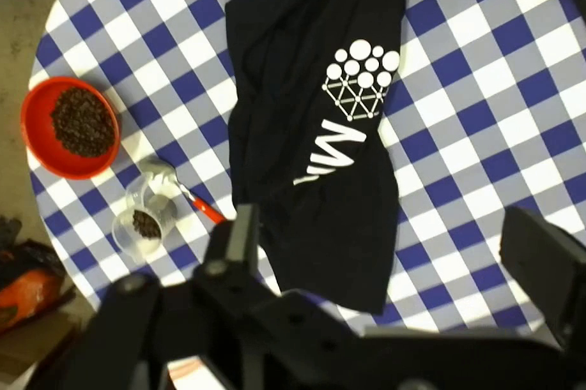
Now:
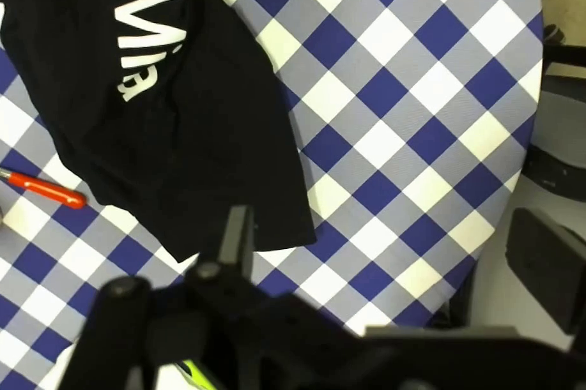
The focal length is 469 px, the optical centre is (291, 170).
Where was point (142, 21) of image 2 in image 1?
[330, 148]
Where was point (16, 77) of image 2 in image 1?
[225, 141]
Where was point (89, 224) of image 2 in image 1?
hidden
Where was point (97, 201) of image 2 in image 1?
hidden
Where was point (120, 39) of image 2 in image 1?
[312, 155]
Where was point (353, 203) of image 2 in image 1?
[417, 298]
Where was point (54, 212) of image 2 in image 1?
[211, 231]
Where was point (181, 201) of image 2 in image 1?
[302, 257]
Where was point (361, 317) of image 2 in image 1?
hidden
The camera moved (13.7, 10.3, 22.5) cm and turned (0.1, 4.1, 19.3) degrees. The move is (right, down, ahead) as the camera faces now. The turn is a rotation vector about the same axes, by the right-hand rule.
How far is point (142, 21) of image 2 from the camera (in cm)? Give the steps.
Same point in image 1: (330, 148)
Lens distortion: small
Corrected for the turn = (330, 148) rotated by (-0.1, -4.1, -19.3) degrees = (288, 143)
Parallax in x = 288 − 142 = 146 px
Pixels from centre = 288 − 291 = -3 px
Depth = (focal length × move right − pixels from centre × move ahead) ÷ parallax = (469 × 13.7 − (-3) × 22.5) ÷ 146 = (6425.3 − (-67.5)) ÷ 146 = 6492.8 ÷ 146 = 44.5 cm
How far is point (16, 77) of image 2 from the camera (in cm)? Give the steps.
Same point in image 1: (225, 141)
Lens distortion: small
Corrected for the turn = (225, 141) rotated by (-0.1, -4.1, -19.3) degrees = (185, 171)
Parallax in x = 185 − 16 = 169 px
Pixels from centre = 185 − 291 = -106 px
Depth = (focal length × move right − pixels from centre × move ahead) ÷ parallax = (469 × 13.7 − (-106) × 22.5) ÷ 169 = (6425.3 − (-2385)) ÷ 169 = 8810.3 ÷ 169 = 52.1 cm
